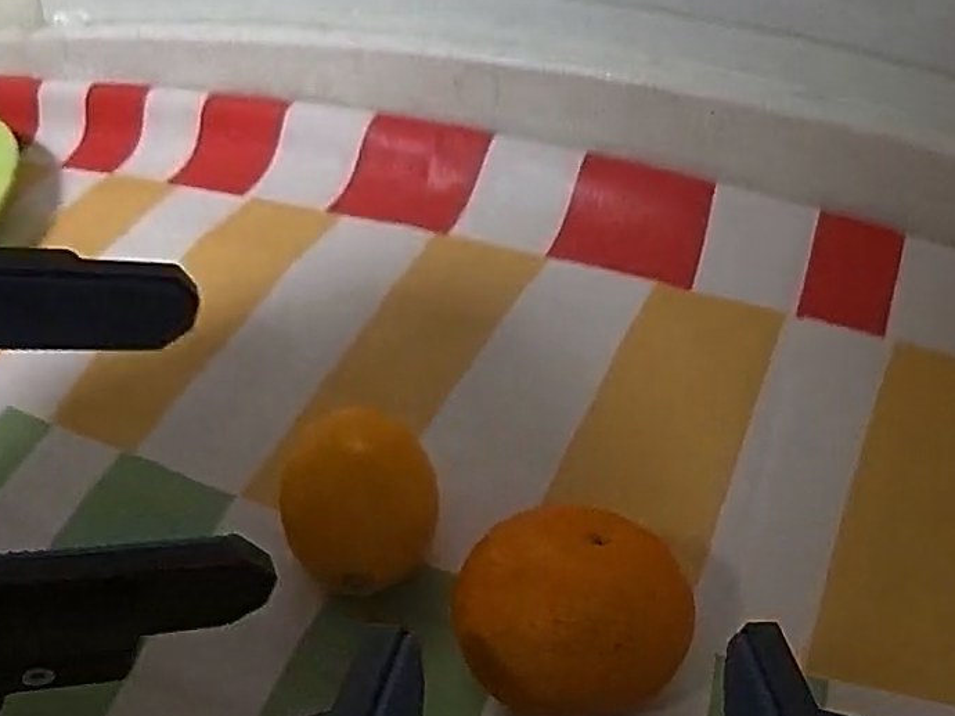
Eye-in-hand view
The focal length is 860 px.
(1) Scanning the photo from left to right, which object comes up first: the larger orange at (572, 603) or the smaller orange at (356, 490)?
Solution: The smaller orange
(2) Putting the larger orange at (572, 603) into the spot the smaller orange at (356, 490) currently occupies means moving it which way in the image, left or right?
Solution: Left
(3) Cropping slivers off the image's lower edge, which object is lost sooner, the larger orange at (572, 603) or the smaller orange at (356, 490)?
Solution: The larger orange
